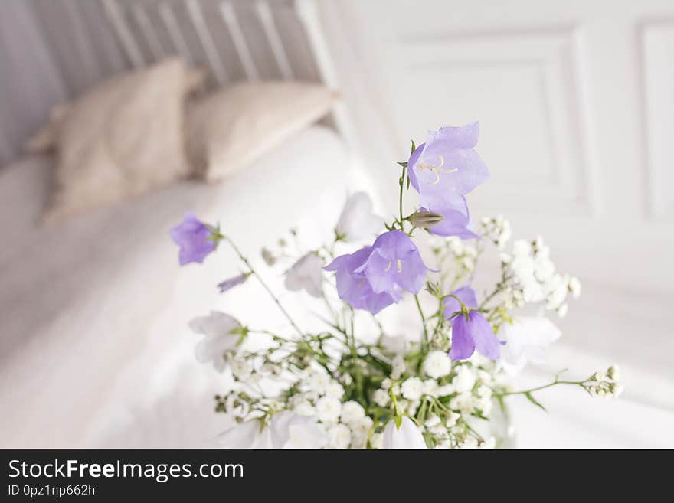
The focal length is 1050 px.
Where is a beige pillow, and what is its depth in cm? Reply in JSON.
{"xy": [118, 139], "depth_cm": 241.6}
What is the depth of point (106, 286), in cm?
194.3
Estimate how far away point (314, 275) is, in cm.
123.1
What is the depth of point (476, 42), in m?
2.055
